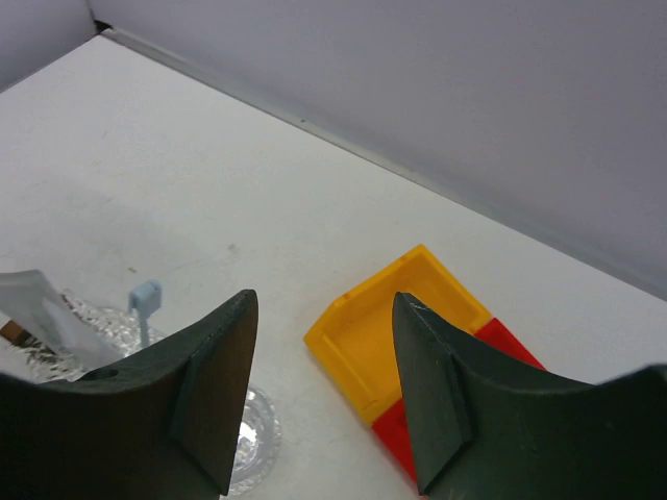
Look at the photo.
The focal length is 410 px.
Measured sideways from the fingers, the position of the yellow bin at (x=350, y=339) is 1 inch right.
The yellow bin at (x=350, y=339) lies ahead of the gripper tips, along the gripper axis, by 6 inches.
